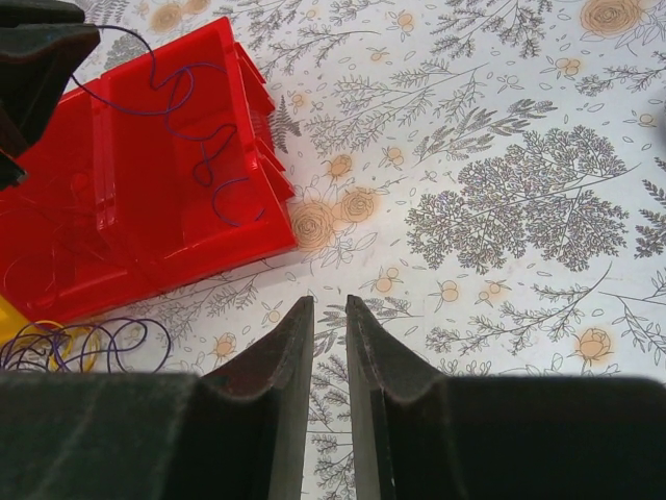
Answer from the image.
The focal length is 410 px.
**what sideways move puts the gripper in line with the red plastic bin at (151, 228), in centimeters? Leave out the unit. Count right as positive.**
-14

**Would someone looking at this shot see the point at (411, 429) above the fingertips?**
no

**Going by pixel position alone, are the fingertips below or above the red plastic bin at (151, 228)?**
below

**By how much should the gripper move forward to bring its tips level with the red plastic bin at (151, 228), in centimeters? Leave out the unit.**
14

